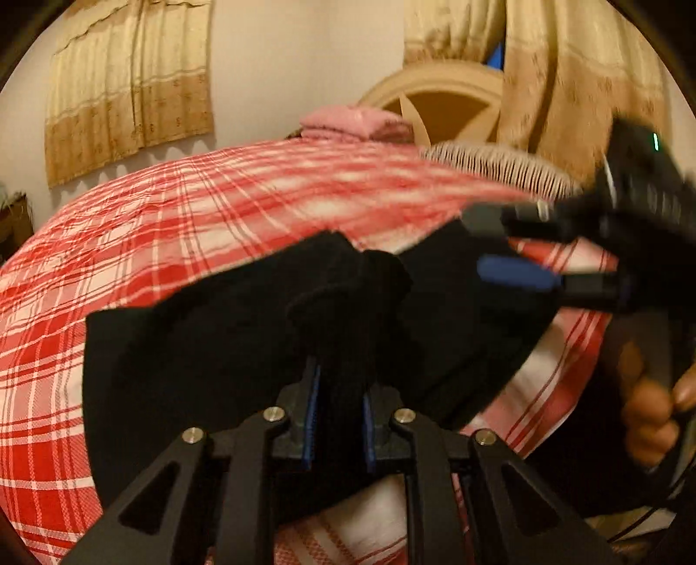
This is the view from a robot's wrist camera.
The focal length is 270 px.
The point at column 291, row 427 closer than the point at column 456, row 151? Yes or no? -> Yes
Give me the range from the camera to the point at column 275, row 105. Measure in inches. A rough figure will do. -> ~70 inches
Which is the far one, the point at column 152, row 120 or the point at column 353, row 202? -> The point at column 152, row 120
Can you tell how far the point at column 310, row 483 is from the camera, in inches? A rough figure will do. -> ~4 inches
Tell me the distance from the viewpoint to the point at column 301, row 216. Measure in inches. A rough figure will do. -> ~14 inches
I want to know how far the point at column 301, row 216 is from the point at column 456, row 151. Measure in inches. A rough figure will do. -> ~31 inches
